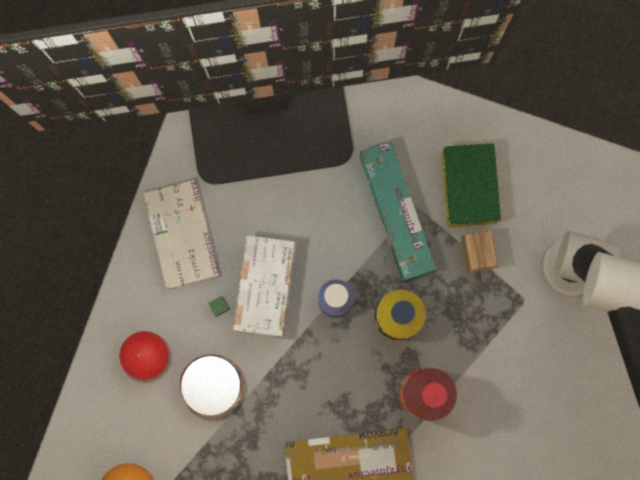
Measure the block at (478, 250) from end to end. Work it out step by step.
Real size ~ 5.3 cm
Endpoints: (475, 232), (482, 270)
Size in the image = sqrt((482 - 475)**2 + (270 - 232)**2) = 39 px
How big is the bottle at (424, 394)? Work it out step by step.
Real size ~ 7.5 cm
Endpoints: (399, 394), (456, 394)
Size in the image = 456 - 399 = 57 px
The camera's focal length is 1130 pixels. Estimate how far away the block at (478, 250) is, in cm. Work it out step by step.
Distance = focal length * real size / size in the image = 1130 * 5.3 / 39 = 153.6 cm
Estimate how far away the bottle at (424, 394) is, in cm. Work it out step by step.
Distance = focal length * real size / size in the image = 1130 * 7.5 / 57 = 148.7 cm
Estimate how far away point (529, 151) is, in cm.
158.1
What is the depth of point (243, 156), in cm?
157.3
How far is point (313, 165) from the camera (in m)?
1.571
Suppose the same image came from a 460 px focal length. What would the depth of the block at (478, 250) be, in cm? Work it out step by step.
Distance = focal length * real size / size in the image = 460 * 5.3 / 39 = 62.5 cm
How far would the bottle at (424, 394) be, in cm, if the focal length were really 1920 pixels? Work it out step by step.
Distance = focal length * real size / size in the image = 1920 * 7.5 / 57 = 252.6 cm
